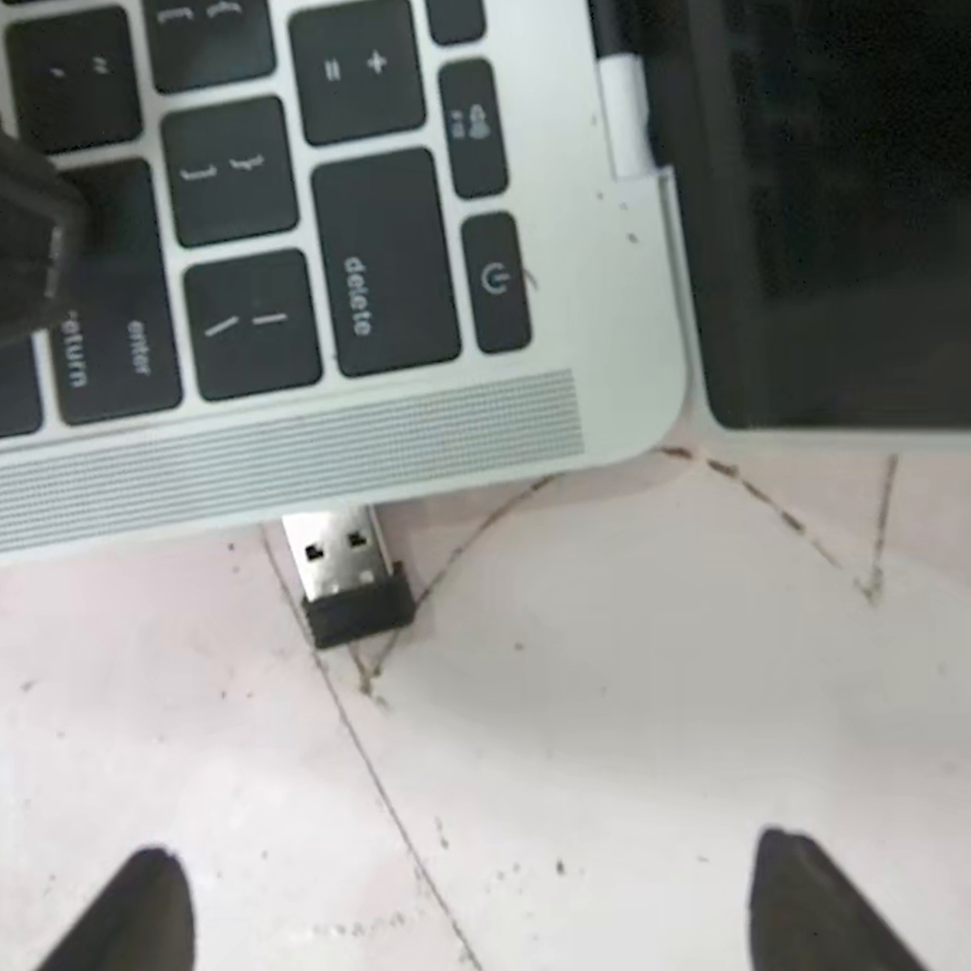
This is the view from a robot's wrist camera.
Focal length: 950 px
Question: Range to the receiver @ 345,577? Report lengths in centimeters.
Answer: The camera is 12.8 centimeters from the receiver @ 345,577.

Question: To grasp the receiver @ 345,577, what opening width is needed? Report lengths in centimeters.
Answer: That'd be about 1.4 centimeters.

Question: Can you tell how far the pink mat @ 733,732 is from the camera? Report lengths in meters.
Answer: 0.135 meters.

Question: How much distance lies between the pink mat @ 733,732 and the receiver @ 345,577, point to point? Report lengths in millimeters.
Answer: Looks like 59 millimeters.

